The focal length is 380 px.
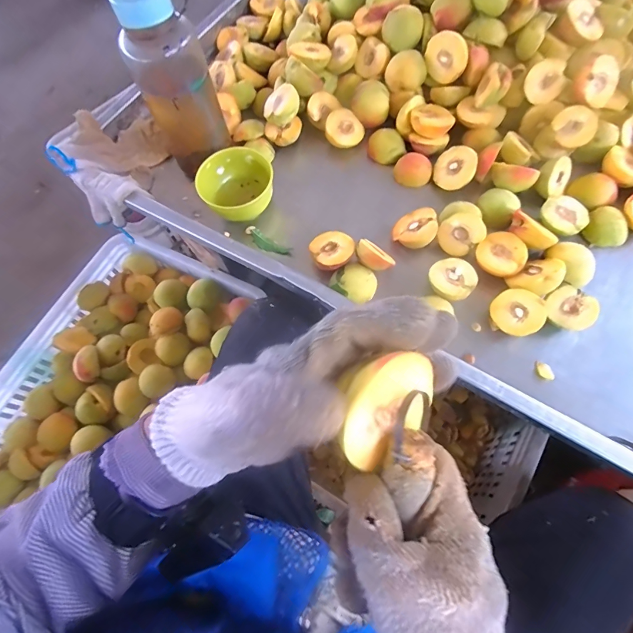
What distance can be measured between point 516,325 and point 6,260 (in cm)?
134.0

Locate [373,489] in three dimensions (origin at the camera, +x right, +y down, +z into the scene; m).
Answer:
(0.029, 0.090, 0.198)

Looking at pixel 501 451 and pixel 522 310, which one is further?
pixel 501 451

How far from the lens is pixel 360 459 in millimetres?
204

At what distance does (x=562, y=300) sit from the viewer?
1.582ft

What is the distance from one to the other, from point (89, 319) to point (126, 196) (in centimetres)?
27.8

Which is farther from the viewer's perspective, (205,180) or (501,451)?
(501,451)

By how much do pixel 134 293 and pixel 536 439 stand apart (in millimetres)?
739

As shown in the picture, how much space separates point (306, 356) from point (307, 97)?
57.7 centimetres

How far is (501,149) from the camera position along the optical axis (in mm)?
575

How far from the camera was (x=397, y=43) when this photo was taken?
60.4 centimetres

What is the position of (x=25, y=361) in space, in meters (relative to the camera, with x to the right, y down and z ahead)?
(-0.502, 0.077, 0.660)

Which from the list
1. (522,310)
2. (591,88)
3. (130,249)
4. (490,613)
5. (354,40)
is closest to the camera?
(490,613)

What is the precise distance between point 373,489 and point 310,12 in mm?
787

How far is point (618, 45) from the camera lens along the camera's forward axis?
555 millimetres

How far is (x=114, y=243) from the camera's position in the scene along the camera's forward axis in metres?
0.74

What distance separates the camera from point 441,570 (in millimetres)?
179

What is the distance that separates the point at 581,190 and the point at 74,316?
2.864 feet

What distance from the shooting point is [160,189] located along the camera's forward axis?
64.3 centimetres

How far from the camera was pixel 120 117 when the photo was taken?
646 millimetres

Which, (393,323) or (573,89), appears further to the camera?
(573,89)

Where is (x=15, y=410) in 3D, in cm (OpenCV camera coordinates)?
(-52.7, 16.5, 67.1)

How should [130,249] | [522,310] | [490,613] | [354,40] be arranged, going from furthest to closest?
[130,249], [354,40], [522,310], [490,613]
